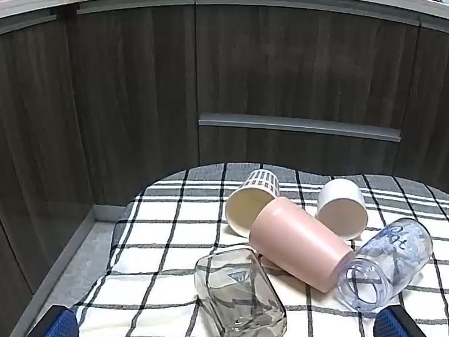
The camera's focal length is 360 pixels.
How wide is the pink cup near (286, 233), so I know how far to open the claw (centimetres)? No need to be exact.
around 7 cm
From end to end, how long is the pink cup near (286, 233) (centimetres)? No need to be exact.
around 11 cm
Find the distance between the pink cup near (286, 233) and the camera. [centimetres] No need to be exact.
around 39 cm
